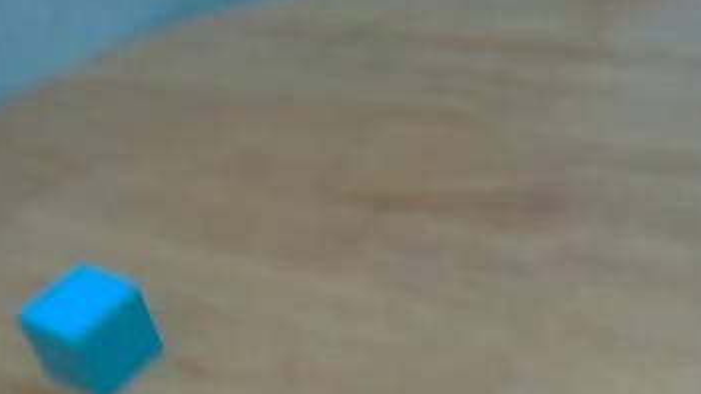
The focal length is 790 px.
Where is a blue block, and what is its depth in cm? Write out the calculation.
Location: (88, 327)
Edge pixels: (57, 283), (129, 378)
Size in the image = √((129 - 57)² + (378 - 283)²) = 119 px
Actual size ≈ 4.1 cm
Depth = focal length · actual size / size in the image = 790 · 4.1 / 119 = 27.2 cm
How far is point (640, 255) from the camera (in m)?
0.294
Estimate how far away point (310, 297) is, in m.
0.298
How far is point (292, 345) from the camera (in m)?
0.278
